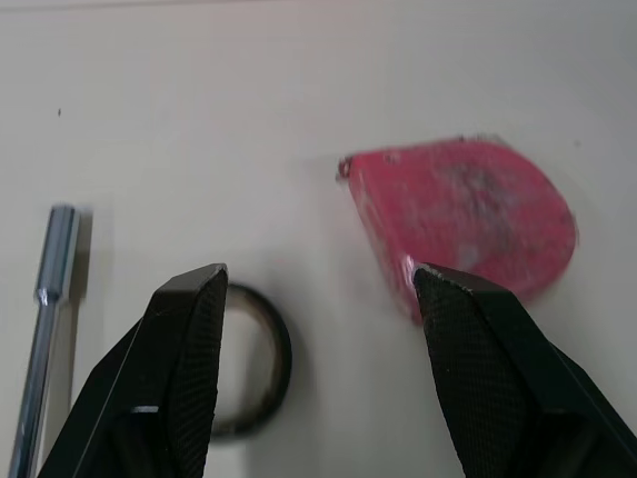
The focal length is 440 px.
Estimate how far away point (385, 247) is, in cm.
13.1
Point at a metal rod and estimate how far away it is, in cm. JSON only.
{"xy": [42, 334], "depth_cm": 11.9}
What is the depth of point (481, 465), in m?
0.072
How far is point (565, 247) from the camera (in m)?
0.126
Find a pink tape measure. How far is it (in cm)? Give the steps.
Position in the image: (471, 221)
Endpoints: (370, 241), (566, 203)
Span in pixels = sqrt((566 - 370)^2 + (241 - 203)^2) = 200 px
True span: about 6.1 cm
Depth = focal length * true span / span in pixels = 440 * 6.1 / 200 = 13.4 cm
